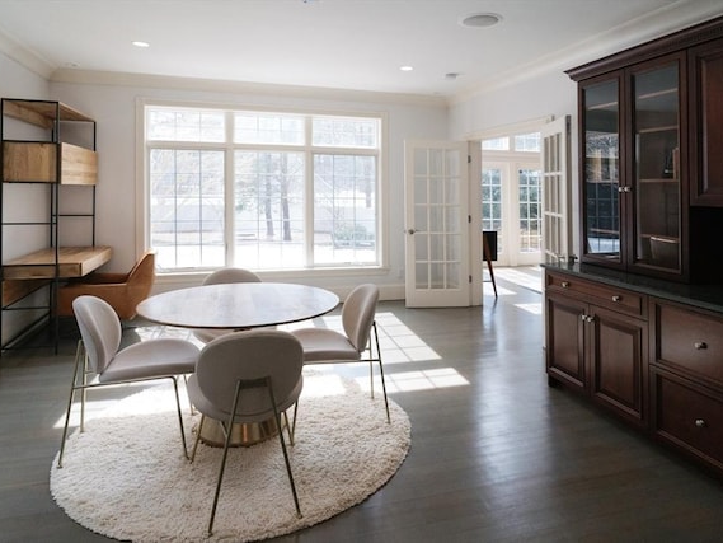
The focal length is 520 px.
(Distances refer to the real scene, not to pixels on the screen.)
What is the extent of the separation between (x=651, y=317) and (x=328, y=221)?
4.43 metres

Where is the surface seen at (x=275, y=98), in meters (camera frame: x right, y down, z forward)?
(-1.02, -2.04, 6.15)

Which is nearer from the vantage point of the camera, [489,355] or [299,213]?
[489,355]

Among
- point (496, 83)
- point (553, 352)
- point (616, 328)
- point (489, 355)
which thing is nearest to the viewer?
point (616, 328)

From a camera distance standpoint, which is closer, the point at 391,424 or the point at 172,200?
the point at 391,424

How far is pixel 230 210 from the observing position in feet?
20.1

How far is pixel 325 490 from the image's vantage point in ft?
7.38

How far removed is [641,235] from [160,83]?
16.4 ft

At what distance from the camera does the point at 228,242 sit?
6.14 metres

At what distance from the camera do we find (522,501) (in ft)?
7.23

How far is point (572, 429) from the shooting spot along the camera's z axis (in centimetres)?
293

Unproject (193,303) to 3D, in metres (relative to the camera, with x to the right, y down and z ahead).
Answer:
(-0.93, 0.18, 2.87)

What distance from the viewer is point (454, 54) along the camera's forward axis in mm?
4750

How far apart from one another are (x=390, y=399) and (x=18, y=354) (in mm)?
3221

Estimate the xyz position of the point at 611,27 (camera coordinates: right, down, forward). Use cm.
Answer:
(189, -185, 397)

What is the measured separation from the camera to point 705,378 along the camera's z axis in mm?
2349

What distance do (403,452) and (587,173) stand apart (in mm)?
2251

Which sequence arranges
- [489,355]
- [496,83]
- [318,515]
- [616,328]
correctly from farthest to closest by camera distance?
[496,83], [489,355], [616,328], [318,515]

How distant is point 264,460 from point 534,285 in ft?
21.4

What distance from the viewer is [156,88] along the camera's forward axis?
5.72 meters

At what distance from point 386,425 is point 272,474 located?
2.57 feet

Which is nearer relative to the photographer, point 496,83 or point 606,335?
point 606,335

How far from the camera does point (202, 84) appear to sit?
5.82 m
